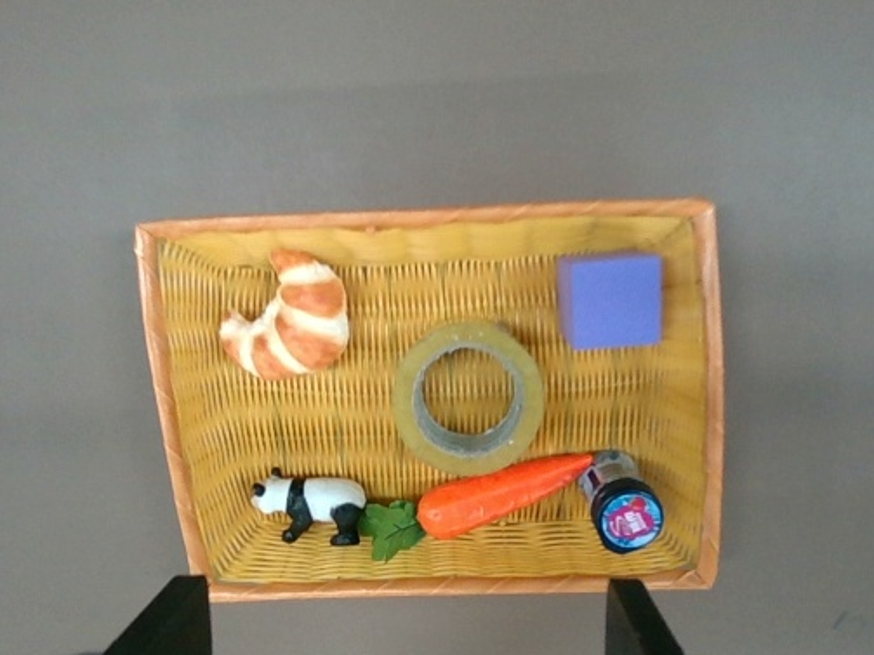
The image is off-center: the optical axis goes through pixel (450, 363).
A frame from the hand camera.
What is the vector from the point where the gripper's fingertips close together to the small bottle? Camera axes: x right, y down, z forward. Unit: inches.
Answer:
(5.2, 1.7, 11.7)
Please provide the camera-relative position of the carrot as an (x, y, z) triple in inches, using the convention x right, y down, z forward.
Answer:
(0.1, 4.4, 20.5)
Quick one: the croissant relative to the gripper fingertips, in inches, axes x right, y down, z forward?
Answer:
(-3.8, -3.3, 12.3)
